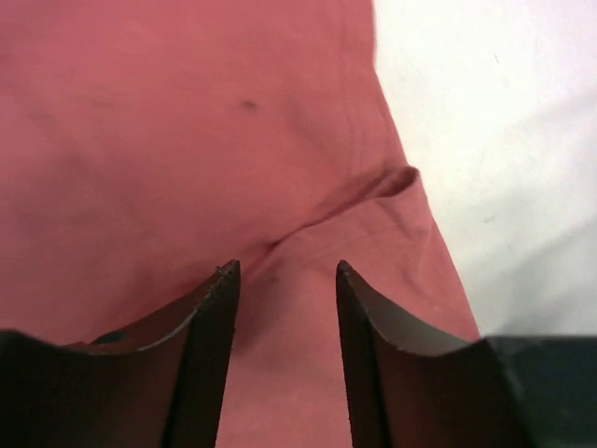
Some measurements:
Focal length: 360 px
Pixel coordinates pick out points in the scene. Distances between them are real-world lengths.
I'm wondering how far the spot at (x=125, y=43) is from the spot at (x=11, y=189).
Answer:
about 0.071 meters
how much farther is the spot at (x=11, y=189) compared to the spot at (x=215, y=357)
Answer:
about 0.027 meters
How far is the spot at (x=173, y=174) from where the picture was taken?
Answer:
about 0.155 meters
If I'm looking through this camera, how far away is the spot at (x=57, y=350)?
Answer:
about 0.040 meters
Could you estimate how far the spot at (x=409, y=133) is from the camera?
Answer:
about 0.202 meters
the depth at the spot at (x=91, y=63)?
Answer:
about 0.137 meters
